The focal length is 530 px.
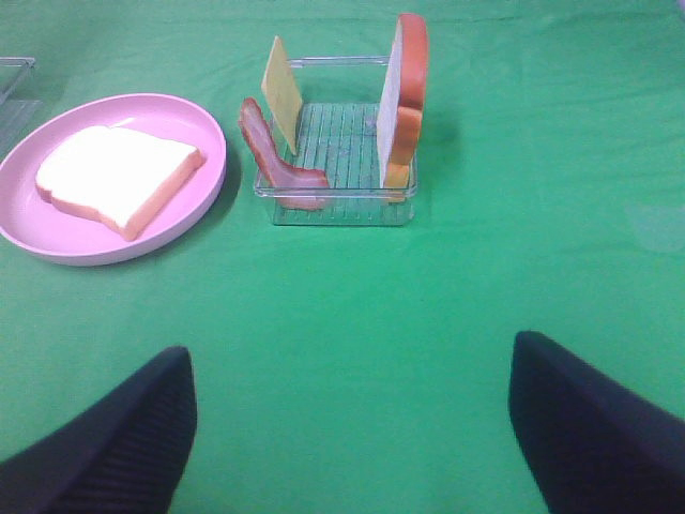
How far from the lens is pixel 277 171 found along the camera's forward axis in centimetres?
46.1

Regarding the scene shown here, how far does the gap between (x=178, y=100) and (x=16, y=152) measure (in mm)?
156

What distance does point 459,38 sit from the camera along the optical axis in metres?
0.638

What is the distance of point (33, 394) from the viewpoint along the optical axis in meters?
0.379

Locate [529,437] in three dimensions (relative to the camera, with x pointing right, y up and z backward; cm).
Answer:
(3.8, -4.1, -11.1)

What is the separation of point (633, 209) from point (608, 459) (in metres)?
0.429

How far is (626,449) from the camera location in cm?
7.6

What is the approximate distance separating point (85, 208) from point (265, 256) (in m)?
0.164

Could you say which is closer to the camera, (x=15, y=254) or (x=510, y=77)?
(x=15, y=254)

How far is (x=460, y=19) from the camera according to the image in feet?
2.181

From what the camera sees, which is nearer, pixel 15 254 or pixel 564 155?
pixel 15 254

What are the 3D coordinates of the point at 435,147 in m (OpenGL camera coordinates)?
(0.090, 0.088, -0.519)

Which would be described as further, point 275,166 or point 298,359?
point 275,166

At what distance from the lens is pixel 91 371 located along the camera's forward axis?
1.273 feet

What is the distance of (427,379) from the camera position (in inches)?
14.48

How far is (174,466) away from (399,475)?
0.833 ft

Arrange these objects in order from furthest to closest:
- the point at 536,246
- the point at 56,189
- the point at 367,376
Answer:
the point at 56,189, the point at 536,246, the point at 367,376

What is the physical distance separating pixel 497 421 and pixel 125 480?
304mm

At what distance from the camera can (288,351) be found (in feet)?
1.273

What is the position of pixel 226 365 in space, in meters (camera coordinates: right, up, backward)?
(-0.083, -0.091, -0.384)

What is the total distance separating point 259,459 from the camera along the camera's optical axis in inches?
13.44

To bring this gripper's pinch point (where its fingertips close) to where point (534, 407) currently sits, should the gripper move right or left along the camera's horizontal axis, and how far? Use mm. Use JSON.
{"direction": "right", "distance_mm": 33}

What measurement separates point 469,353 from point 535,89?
325 mm

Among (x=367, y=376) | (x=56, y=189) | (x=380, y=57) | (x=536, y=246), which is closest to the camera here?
(x=367, y=376)

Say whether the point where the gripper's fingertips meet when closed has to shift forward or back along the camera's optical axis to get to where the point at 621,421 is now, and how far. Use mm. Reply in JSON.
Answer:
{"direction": "back", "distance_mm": 35}

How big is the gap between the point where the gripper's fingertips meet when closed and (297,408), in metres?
0.259

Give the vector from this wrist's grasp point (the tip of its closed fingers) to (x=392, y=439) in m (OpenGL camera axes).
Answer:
(0.027, -0.090, -0.228)
